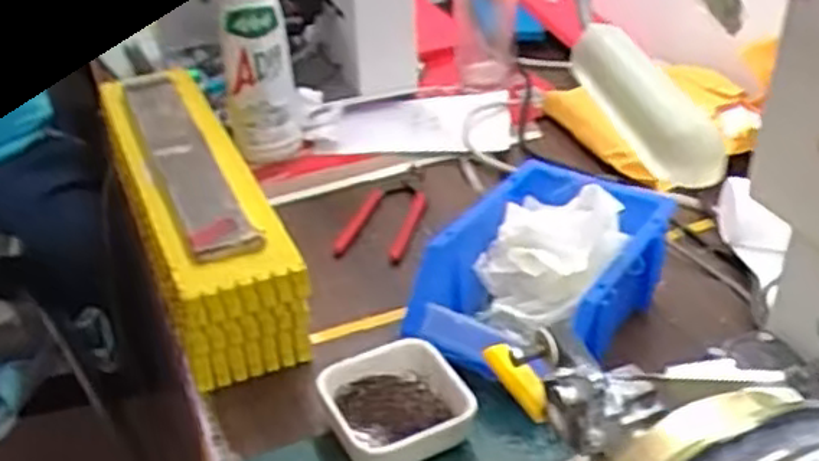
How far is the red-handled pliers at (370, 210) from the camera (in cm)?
76.5
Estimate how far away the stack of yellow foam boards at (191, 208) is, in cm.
67.6
